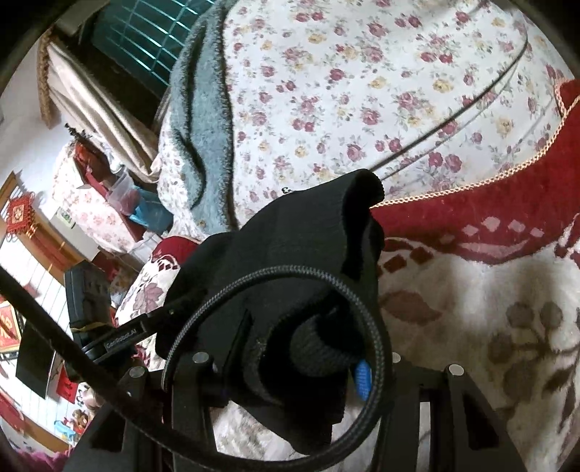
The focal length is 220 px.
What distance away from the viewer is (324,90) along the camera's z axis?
11.56 inches

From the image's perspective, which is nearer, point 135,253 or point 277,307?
point 277,307

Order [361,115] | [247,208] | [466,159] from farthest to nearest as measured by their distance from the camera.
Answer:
[247,208], [361,115], [466,159]

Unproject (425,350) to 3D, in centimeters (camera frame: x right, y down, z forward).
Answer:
(10.0, 6.9, 13.5)

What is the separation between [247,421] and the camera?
0.178 metres

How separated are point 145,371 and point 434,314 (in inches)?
7.63

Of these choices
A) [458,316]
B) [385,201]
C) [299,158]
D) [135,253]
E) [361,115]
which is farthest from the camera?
[135,253]

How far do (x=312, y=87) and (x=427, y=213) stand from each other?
281 millimetres

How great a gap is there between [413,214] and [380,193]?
178 millimetres

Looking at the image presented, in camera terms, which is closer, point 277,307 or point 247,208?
point 277,307

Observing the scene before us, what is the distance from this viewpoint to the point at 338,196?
0.345 ft

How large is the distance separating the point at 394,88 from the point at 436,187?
0.509ft

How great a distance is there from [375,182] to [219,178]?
0.489 metres

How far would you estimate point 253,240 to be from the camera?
0.466ft

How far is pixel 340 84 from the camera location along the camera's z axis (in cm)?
27.5

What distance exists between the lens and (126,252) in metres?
1.460

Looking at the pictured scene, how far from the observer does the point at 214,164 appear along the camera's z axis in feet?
1.718

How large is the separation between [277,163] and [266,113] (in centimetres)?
11.3

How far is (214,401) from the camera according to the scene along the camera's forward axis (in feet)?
0.231

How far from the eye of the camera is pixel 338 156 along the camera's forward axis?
1.050 ft

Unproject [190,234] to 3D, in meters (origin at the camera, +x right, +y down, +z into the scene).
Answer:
(-0.397, -0.090, 0.812)

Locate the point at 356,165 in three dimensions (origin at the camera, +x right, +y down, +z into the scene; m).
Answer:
(0.096, -0.139, 0.305)

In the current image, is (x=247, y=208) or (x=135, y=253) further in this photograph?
(x=135, y=253)
